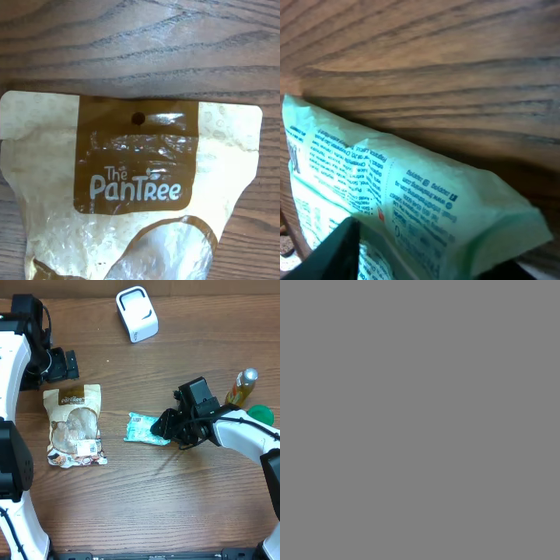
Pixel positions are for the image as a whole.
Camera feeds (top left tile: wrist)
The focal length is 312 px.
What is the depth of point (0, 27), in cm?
16.8
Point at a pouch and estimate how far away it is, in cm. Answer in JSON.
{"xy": [132, 164], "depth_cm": 17.3}
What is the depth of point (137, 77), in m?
0.18
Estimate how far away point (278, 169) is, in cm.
21.7
